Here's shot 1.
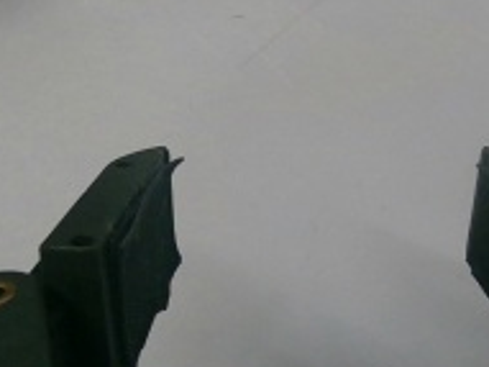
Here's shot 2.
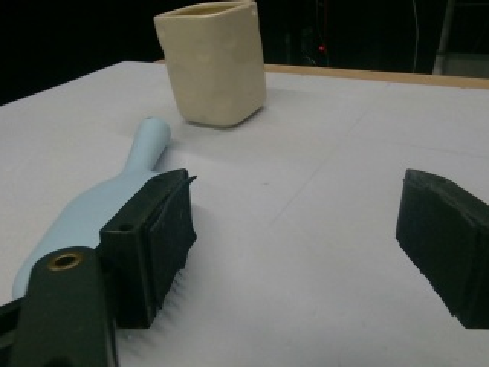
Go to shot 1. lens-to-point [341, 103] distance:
209 millimeters
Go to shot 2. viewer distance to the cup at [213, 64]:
299 millimeters
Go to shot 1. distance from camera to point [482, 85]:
206 millimeters
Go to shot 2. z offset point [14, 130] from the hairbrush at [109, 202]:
231 millimeters
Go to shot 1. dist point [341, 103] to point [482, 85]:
54 millimeters
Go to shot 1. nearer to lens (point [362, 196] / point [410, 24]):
point [362, 196]
